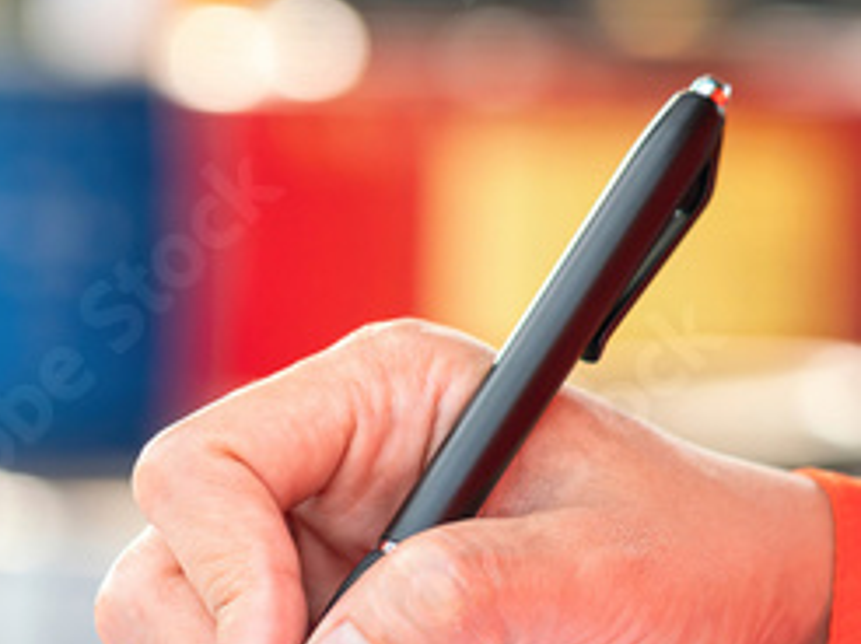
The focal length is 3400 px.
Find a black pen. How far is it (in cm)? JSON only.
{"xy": [516, 393], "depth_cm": 48.6}
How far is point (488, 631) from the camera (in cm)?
47.7
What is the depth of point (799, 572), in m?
0.516
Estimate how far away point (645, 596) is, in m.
0.493
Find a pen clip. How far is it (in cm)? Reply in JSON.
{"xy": [656, 257], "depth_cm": 49.6}
